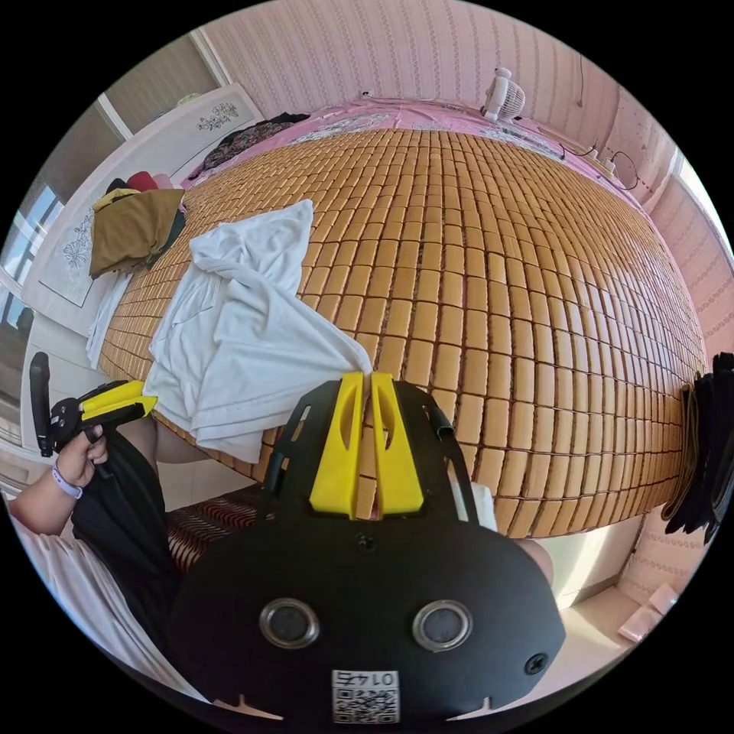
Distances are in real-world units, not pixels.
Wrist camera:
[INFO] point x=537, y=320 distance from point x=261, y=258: 32 centimeters
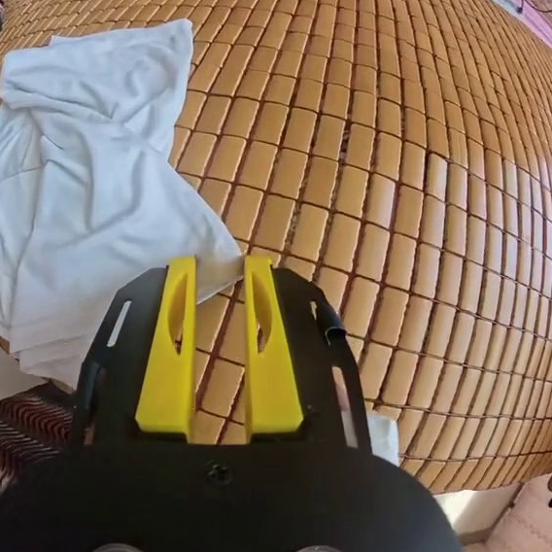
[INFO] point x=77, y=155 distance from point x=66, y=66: 13 centimeters
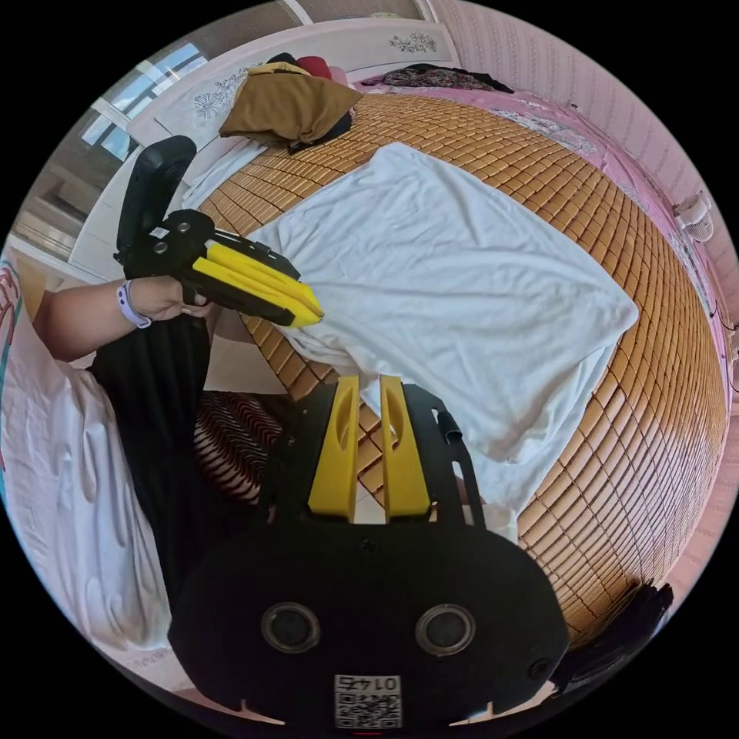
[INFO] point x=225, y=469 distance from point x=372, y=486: 21 centimeters
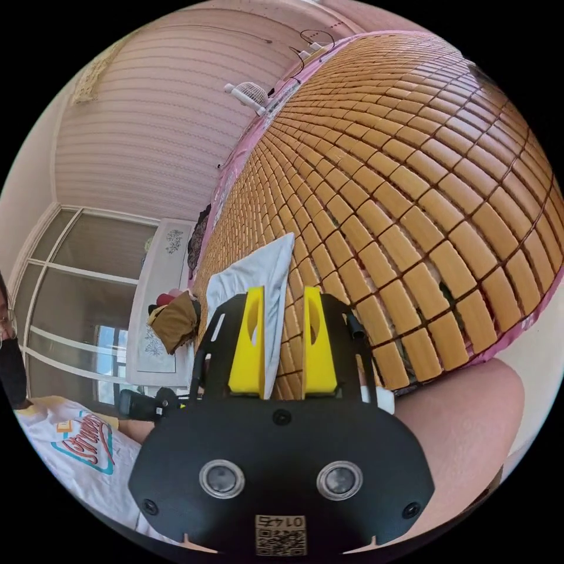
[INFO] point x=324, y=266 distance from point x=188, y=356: 105 centimeters
